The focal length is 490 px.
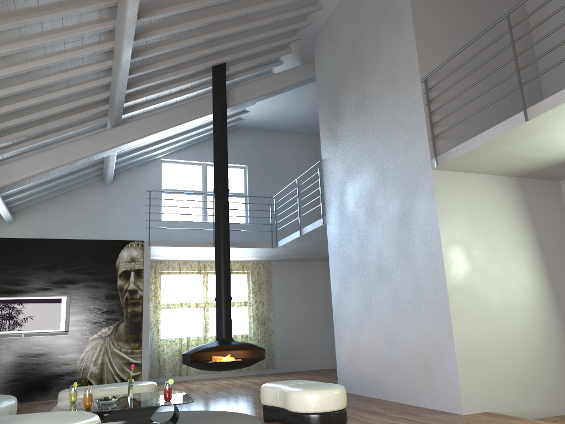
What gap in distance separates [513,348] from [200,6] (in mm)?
5258

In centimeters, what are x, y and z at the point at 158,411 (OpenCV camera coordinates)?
(-152, 244, 601)

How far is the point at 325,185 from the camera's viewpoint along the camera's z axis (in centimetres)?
776

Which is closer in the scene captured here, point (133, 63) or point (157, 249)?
point (133, 63)

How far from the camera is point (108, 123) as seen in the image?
7.71 m

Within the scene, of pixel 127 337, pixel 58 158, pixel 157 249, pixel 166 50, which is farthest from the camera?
pixel 157 249

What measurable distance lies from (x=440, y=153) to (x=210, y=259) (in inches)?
254

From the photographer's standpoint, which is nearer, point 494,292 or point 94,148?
point 494,292

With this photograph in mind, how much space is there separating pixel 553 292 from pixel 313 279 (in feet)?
21.9

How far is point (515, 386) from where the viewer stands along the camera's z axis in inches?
198

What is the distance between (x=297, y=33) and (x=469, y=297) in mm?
5363

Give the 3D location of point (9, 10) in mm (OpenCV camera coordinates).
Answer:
(-2517, -1856, 4515)

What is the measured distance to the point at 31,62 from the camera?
5.42 m

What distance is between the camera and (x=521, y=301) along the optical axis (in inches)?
210

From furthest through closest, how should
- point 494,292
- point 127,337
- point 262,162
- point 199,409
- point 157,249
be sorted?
point 262,162 > point 157,249 > point 127,337 > point 199,409 > point 494,292

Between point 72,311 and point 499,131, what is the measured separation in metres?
7.05

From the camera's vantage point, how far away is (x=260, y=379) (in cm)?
963

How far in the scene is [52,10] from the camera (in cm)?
477

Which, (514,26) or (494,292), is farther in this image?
(494,292)

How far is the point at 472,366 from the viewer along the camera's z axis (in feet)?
16.1

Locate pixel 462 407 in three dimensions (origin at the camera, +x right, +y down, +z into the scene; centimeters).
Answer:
(175, 190, 474)

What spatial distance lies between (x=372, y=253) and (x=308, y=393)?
8.18 feet

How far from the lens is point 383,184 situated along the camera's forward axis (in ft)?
20.4
